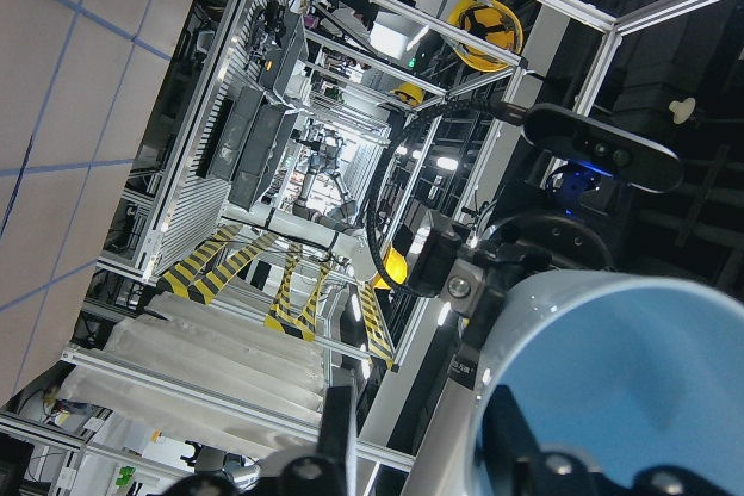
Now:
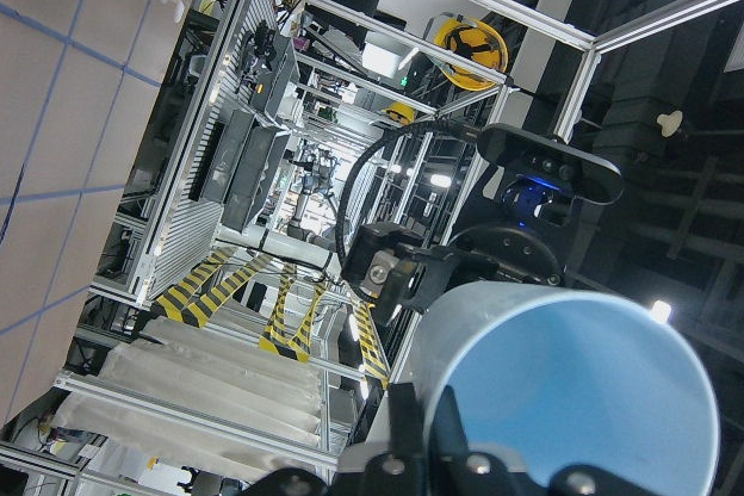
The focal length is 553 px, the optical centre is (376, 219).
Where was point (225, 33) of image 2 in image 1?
[236, 8]
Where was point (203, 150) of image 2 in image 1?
[211, 127]
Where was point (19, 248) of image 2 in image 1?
[28, 220]
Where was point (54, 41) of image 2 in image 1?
[64, 8]
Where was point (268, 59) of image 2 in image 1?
[278, 35]
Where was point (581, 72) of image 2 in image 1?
[600, 54]
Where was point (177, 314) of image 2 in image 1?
[183, 290]
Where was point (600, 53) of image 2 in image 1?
[621, 34]
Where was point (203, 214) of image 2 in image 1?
[210, 191]
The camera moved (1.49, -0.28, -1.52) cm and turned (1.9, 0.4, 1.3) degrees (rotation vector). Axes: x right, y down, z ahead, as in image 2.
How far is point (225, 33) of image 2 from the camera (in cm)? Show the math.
Match in image 1: (236, 8)
Lens distortion: small
Without the rotation = (236, 8) rotated by (-1.9, -0.4, -1.3) degrees = (229, 32)
Parallax in x = 229 - 225 = 4 px, too small to triangulate
Estimated depth ≈ 177.3 cm
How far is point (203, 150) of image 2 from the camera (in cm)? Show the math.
Match in image 1: (211, 127)
Lens distortion: small
Without the rotation = (211, 127) rotated by (-1.9, -0.4, -1.3) degrees = (206, 149)
Parallax in x = 206 - 203 = 3 px, too small to triangulate
Estimated depth ≈ 191.2 cm
